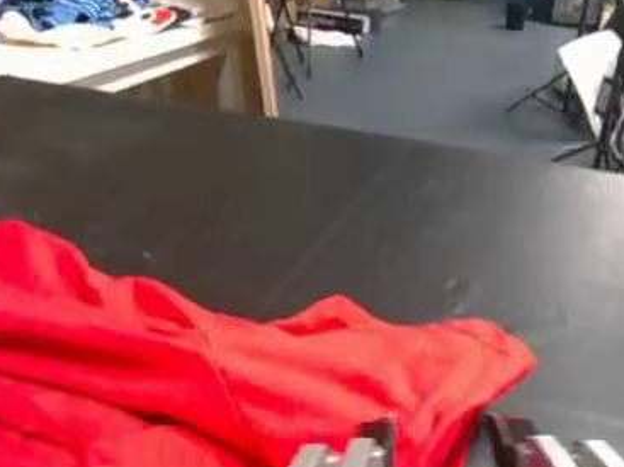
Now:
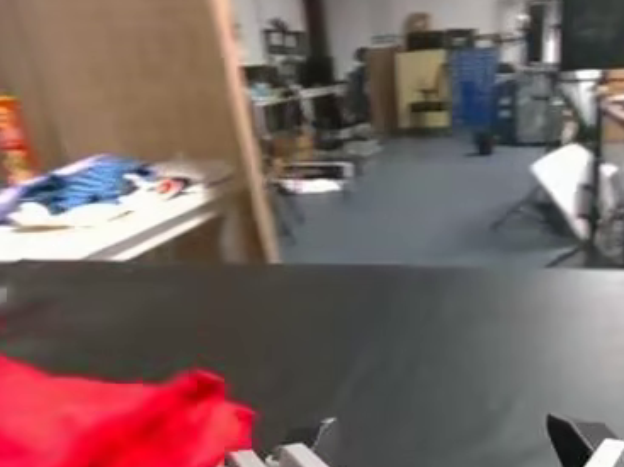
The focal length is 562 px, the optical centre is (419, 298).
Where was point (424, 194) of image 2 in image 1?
[441, 64]
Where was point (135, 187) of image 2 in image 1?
[128, 11]
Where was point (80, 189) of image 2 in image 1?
[69, 5]
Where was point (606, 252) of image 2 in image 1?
[617, 154]
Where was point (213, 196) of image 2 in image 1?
[212, 33]
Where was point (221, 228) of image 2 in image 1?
[220, 70]
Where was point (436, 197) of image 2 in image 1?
[453, 69]
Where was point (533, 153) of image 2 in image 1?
[564, 35]
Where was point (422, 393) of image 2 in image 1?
[389, 266]
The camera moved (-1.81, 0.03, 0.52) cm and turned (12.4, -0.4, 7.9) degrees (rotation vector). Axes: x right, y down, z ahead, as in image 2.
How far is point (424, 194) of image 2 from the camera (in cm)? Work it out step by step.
Same point in image 1: (441, 64)
Lens distortion: small
Corrected for the turn = (441, 64) rotated by (-12.4, 0.4, -7.9) degrees = (421, 195)
Parallax in x = 421 - 424 = -3 px, too small to triangulate
Estimated depth ≈ 433.7 cm
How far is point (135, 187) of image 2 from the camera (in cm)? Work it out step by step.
Same point in image 1: (128, 11)
Lens distortion: small
Corrected for the turn = (128, 11) rotated by (-12.4, 0.4, -7.9) degrees = (128, 189)
Parallax in x = 128 - 135 = -7 px, too small to triangulate
Estimated depth ≈ 105.0 cm
